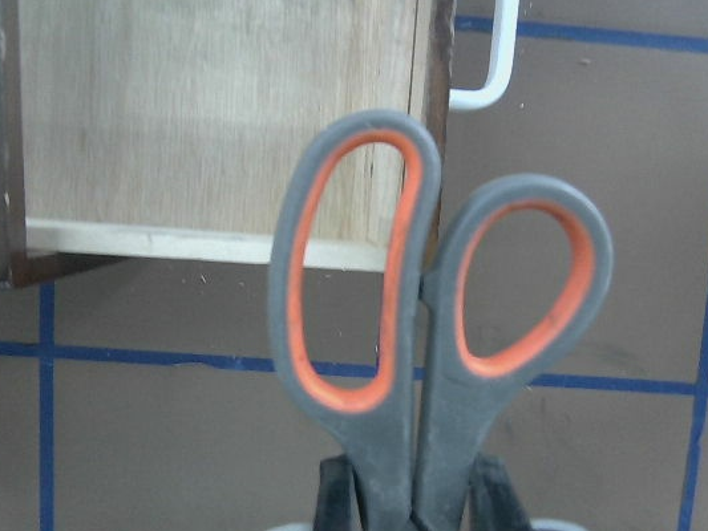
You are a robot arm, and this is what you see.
Operator: For this photo, is the surface at (250, 365) or the surface at (132, 128) closer to the camera? Reply in plain English.
Robot: The surface at (132, 128) sits closer.
Operator: How far away does the surface at (5, 405) sit from the point where this was shot? Report lengths in cm. Reply in plain English.
Robot: 44.3cm.
Operator: Work out how far the surface at (485, 341) is from the camera's viewpoint. Report lengths in cm. Reply in plain English.
Robot: Roughly 44.5cm.
Operator: Is distance camera to the surface at (243, 187) smaller than 20cm? Answer yes or no.
Robot: No
Operator: Would you say the surface at (150, 69) sits under 40cm away from the camera? Answer yes or no.
Robot: Yes
Operator: Tell me the distance between the surface at (5, 405) and the surface at (243, 187). Report lengths in cm. Reply in plain English.
Robot: Around 27.4cm.
Operator: Give the 3D distance separating the surface at (150, 69) and the surface at (485, 341). Report lengths in cm. Reply in plain English.
Robot: Just about 28.5cm.
Operator: Has the surface at (63, 27) got more than 40cm of space between it and the camera? Answer yes or no.
Robot: No
